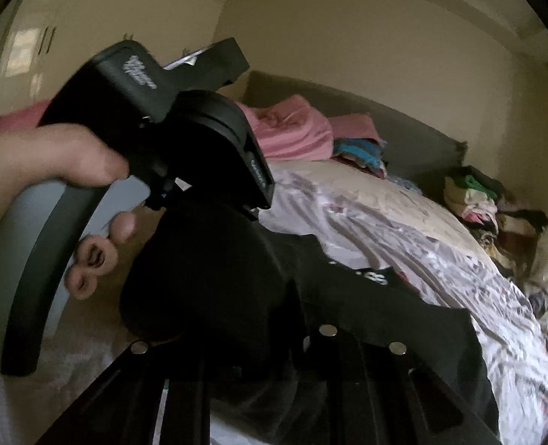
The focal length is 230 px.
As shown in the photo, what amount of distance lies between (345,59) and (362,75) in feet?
0.774

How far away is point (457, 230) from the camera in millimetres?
891

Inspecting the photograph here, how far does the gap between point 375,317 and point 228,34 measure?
2983 millimetres

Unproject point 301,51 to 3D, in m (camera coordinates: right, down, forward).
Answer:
(0.286, -1.732, 1.839)

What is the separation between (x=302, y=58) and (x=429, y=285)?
7.625 feet

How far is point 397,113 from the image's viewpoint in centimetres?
166.0

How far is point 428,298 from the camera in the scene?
11.49 inches

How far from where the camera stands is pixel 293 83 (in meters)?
1.858

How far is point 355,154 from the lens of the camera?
1.463m

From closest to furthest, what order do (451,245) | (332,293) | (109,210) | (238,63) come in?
(109,210), (238,63), (332,293), (451,245)

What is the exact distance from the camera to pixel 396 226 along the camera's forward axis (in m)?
0.533

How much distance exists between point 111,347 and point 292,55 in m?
2.526

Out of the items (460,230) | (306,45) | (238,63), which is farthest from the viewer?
(306,45)

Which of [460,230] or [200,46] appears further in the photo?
[200,46]

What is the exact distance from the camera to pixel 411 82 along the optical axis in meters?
1.587

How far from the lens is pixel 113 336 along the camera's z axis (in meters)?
0.125

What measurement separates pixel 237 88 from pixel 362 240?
2.288 meters

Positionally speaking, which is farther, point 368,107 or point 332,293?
point 368,107

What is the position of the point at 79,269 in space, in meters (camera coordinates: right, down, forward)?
(-0.073, 0.017, 0.062)

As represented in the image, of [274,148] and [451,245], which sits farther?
[274,148]

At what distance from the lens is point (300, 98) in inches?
53.39

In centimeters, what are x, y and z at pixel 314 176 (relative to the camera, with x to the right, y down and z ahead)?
(16.3, -18.5, 89.6)

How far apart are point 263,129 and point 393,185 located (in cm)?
95.9
